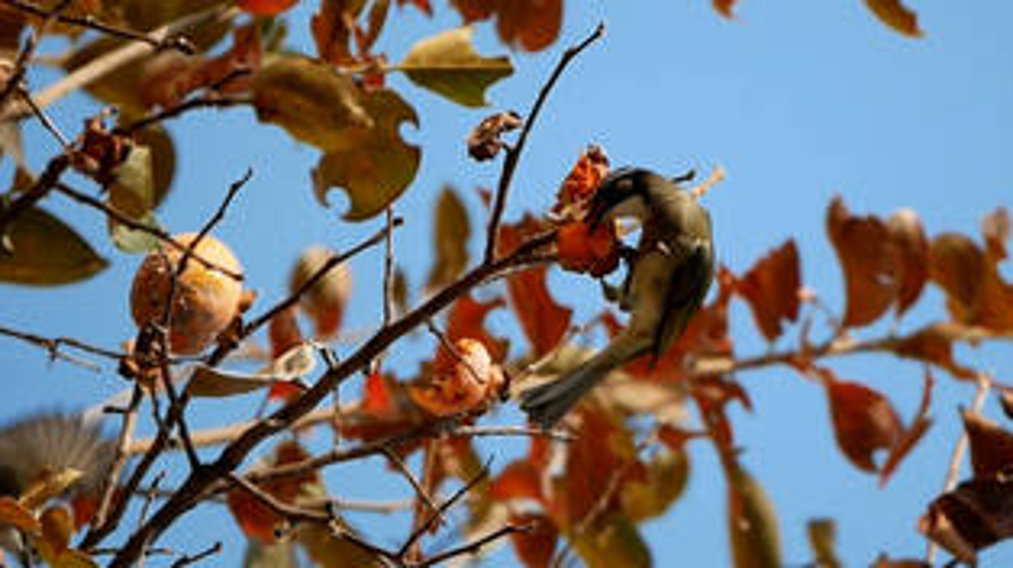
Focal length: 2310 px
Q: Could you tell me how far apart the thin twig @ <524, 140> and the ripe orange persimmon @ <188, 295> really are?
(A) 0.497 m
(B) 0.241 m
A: B
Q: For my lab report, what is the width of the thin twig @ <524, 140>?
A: 0.004 m
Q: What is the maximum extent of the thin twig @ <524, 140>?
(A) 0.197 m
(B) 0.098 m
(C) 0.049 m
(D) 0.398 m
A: B
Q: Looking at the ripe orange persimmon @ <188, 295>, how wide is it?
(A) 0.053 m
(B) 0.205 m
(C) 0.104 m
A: A
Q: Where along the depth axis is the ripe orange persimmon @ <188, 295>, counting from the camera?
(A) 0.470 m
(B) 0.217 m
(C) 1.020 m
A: C
